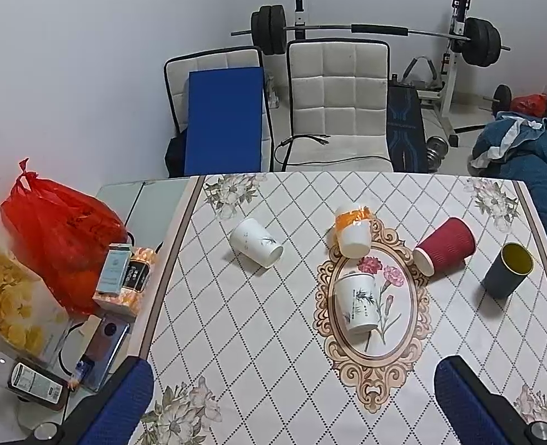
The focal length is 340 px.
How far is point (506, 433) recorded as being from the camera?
62mm

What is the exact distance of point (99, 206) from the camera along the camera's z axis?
0.721 meters

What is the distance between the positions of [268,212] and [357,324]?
1.152 feet

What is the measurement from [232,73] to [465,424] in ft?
4.522

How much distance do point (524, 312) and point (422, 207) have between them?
0.336 m

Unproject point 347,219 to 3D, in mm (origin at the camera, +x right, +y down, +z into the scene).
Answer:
(144, -7, 655)

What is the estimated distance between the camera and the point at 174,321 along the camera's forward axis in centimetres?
63.4

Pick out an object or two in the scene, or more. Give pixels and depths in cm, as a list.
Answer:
- patterned table [269,414]: 49.7 cm
- red plastic bag [63,236]: 61.7 cm
- red ribbed cup [445,245]: 58.6 cm

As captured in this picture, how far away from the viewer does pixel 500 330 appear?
0.524m

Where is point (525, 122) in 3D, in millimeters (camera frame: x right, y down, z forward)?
(1396, -610, 1483)

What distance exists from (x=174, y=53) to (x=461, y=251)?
1380mm

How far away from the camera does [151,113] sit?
1236 millimetres

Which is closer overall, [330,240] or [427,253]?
[427,253]

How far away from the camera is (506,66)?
6.490ft

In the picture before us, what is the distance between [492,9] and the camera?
1.669 m

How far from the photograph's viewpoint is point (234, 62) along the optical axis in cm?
127.8

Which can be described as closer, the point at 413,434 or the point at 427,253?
the point at 413,434

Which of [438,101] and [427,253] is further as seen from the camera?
[438,101]
